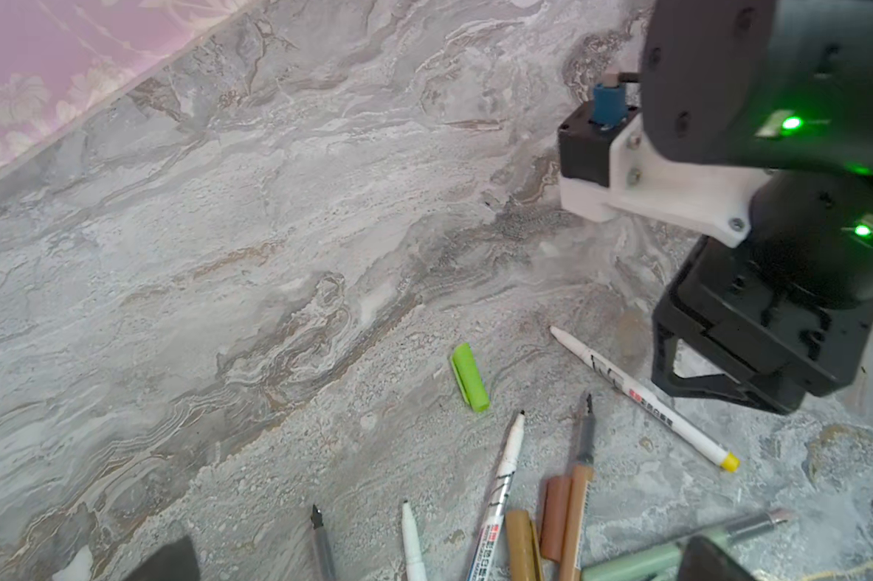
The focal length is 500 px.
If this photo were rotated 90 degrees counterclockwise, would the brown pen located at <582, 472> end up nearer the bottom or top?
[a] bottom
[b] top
[b]
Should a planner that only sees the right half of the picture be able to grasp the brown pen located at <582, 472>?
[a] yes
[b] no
[a]
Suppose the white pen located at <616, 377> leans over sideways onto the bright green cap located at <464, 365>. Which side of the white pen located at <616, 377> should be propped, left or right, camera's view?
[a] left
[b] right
[a]
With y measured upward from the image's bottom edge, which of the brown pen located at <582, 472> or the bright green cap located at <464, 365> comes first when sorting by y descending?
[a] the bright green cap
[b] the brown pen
[a]
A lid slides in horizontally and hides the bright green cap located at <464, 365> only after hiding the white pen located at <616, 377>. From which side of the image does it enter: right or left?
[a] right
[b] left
[a]
